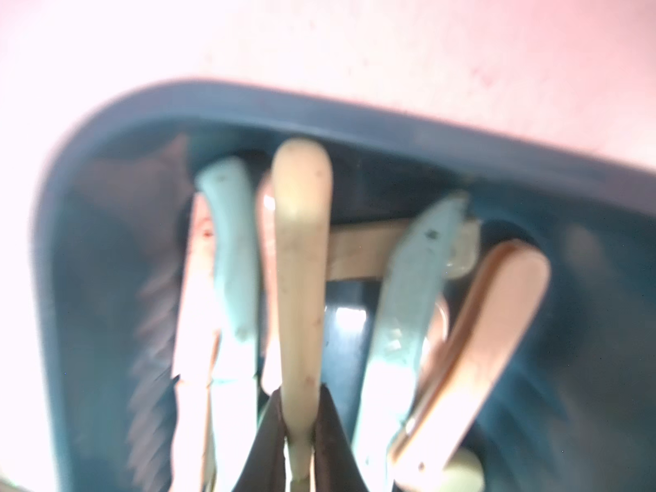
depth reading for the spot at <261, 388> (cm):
12.2
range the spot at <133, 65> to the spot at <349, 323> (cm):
14.1
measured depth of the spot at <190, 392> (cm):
12.9
